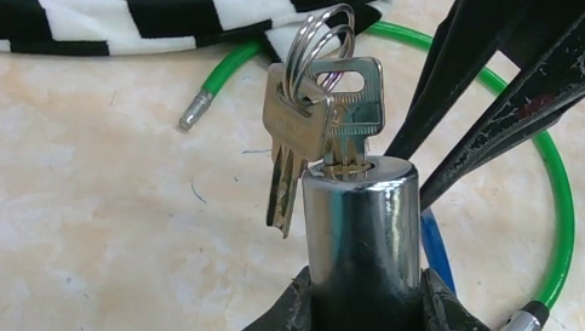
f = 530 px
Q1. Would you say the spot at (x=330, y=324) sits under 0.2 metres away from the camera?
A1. yep

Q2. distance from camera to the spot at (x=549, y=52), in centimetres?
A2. The spot at (x=549, y=52) sits about 13.9 centimetres away.

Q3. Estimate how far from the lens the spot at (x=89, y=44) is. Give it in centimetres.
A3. The camera is 37.5 centimetres from the spot at (x=89, y=44).

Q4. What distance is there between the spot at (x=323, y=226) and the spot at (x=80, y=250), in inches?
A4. Around 9.4 inches.

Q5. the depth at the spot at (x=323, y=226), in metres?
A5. About 0.105 metres from the camera.

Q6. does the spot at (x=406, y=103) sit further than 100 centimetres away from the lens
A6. nope

